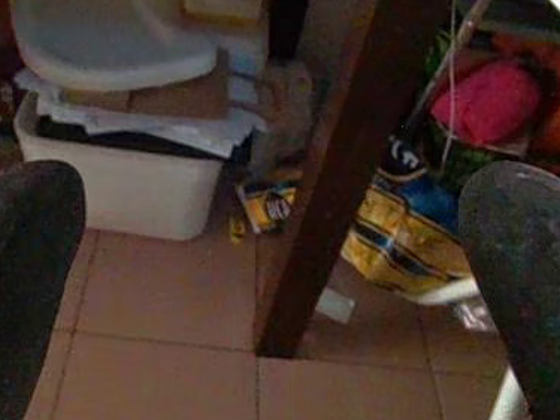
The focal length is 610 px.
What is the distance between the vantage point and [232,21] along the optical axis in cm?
99.1

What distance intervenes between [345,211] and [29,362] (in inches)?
24.26

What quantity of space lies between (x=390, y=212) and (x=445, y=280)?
0.391ft

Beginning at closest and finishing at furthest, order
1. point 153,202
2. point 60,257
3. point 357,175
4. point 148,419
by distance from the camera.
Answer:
point 60,257, point 357,175, point 148,419, point 153,202

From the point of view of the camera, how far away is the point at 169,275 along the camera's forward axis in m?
0.975

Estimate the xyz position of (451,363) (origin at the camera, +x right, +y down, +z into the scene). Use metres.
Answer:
(0.260, 0.233, 0.970)

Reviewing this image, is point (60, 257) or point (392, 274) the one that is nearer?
point (60, 257)

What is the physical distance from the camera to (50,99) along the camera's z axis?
0.830 meters

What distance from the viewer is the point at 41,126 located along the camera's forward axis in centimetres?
84.6

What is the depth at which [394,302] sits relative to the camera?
1.022 meters

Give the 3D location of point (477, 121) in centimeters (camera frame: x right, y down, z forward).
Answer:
(30.4, -13.7, 95.9)

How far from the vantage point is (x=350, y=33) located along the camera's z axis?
0.559 m

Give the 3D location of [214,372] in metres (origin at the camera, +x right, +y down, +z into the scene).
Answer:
(-0.095, 0.231, 0.887)

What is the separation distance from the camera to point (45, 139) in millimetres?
844

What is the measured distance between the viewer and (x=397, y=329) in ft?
3.247

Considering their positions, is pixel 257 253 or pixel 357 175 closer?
pixel 357 175

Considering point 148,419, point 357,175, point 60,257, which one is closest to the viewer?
point 60,257

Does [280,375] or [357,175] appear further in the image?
[280,375]

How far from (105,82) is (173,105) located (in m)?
0.103

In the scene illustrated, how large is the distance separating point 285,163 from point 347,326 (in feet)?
0.906

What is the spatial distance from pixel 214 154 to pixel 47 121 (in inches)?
9.63

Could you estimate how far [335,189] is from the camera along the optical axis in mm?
654
